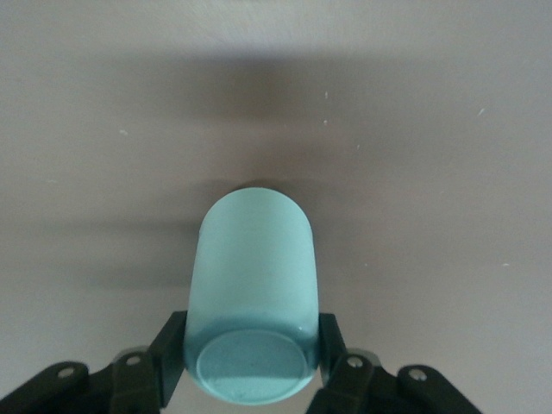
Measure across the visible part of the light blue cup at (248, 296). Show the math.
Real size ≈ 5.4 cm
Opposite edges: (190, 296), (316, 296)
Apparent size = 316 − 190 = 126 px
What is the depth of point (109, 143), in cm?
19.4
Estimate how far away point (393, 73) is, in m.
0.179
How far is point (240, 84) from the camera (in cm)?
18.0
